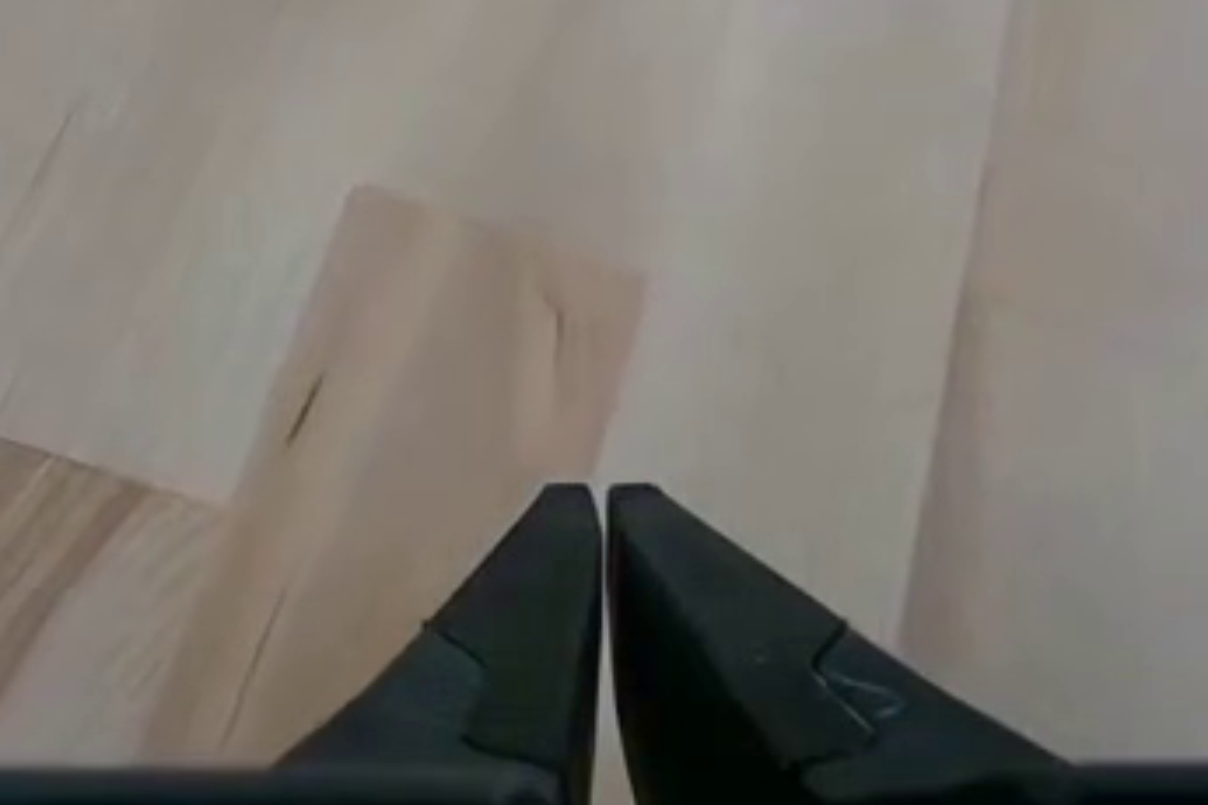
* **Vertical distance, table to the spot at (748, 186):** 0.0cm.
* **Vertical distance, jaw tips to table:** 3.8cm.
